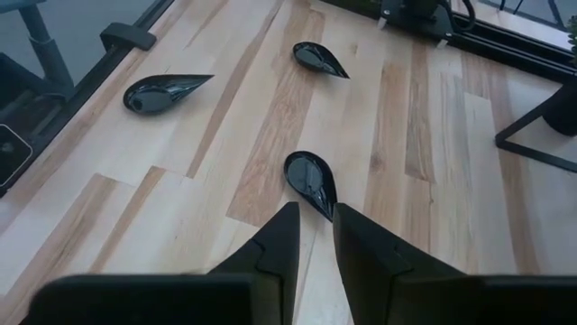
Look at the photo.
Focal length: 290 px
the teardrop plate at (310,181) camera range: 12 inches
camera-nearest of the spot at pixel (106,91) and the spot at pixel (379,43): the spot at pixel (106,91)
the spot at pixel (22,248) depth: 9 inches
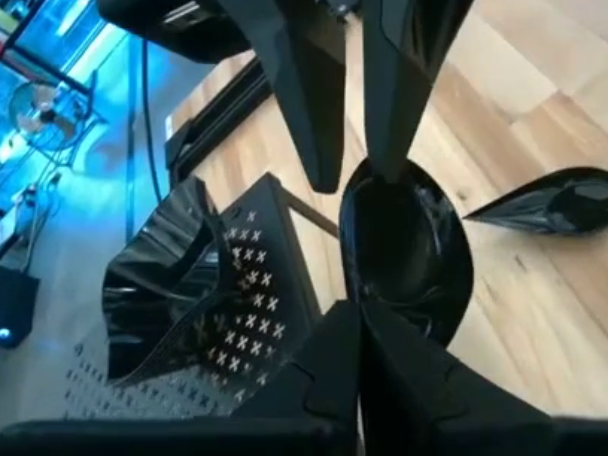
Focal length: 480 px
the glossy black plate at (404,252) camera range: 5 inches
camera-nearest of the spot at pixel (55,342) and the spot at pixel (279,249): the spot at pixel (279,249)
the spot at pixel (550,254) depth: 12 inches
